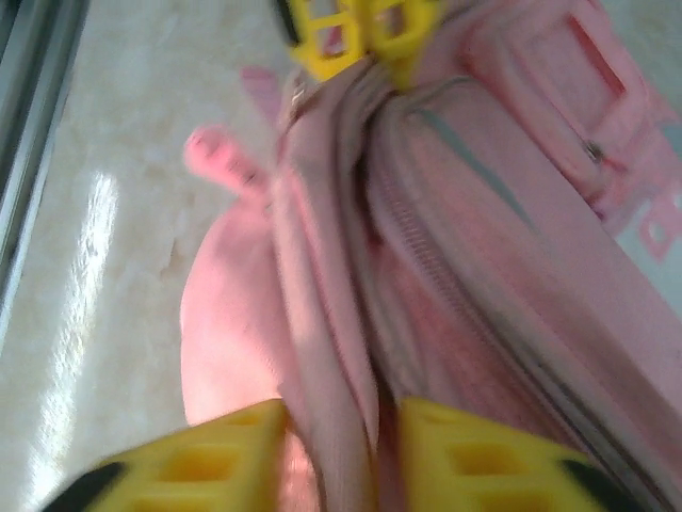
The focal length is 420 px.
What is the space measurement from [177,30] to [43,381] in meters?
0.256

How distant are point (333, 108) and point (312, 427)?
0.287ft

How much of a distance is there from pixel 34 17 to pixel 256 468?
1.201 ft

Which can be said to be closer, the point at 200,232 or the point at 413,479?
the point at 413,479

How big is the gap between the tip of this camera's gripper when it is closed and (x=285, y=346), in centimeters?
2.4

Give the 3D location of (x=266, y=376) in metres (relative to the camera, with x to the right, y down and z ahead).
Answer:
(-0.018, 0.029, 0.104)

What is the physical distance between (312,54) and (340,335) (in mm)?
94

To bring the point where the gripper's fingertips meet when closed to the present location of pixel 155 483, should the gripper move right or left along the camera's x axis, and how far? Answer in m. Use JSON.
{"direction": "left", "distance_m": 0.027}

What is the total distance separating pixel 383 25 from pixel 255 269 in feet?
0.292

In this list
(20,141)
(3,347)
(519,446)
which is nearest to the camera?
(519,446)

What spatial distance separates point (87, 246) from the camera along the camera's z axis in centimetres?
25.4

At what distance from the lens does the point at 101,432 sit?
228 mm

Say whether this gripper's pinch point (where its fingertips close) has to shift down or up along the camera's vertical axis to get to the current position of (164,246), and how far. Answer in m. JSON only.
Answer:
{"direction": "up", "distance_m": 0.044}

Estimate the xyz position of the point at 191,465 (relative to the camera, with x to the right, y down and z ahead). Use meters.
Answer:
(-0.026, 0.035, 0.071)

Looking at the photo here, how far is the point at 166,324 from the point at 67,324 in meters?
0.055

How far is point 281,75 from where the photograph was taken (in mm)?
318

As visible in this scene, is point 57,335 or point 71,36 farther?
point 71,36

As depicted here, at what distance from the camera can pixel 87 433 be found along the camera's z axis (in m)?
0.226

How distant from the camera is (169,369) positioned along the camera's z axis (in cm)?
24.4

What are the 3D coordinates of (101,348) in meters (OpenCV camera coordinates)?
(-0.138, 0.051, 0.240)

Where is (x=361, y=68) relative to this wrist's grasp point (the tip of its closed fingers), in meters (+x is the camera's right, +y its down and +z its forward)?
(0.006, -0.098, 0.043)

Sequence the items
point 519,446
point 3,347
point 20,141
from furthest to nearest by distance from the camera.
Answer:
point 20,141 → point 3,347 → point 519,446

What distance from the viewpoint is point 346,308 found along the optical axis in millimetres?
101

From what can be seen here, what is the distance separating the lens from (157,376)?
0.241 m

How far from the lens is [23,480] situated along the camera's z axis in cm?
21.5

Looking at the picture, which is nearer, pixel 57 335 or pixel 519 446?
pixel 519 446

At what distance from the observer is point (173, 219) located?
0.270 metres
